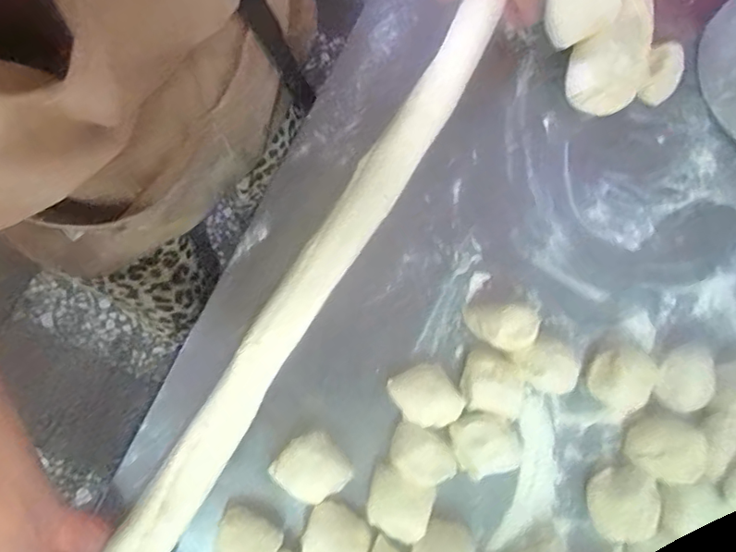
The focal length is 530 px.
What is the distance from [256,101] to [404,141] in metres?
0.133

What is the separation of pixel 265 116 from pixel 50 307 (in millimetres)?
1011

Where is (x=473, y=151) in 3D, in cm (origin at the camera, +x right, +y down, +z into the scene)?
(10.1, -11.9, 49.8)

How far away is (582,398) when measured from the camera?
1.454ft

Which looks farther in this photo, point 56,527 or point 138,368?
point 138,368

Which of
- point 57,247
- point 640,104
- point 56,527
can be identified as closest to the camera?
point 56,527

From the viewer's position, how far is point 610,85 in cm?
47.4

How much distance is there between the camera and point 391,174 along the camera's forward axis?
453mm

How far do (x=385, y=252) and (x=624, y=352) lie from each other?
8.59 inches

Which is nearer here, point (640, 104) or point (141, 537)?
point (141, 537)

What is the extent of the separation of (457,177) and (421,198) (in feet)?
0.133

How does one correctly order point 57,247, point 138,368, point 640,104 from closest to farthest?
point 57,247 → point 640,104 → point 138,368

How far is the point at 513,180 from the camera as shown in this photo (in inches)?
19.38

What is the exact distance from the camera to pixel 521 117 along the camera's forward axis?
0.501 m

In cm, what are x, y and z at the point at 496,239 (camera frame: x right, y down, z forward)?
(11.6, -3.4, 47.6)

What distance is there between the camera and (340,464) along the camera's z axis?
404 mm

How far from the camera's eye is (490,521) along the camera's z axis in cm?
42.3

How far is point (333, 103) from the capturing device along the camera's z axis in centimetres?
49.9

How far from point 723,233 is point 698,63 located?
0.540 feet

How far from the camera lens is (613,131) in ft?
1.631

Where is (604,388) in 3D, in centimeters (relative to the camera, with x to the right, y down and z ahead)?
(19.4, 9.2, 42.9)

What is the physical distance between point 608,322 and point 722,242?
0.138 metres

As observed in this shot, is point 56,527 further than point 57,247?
No
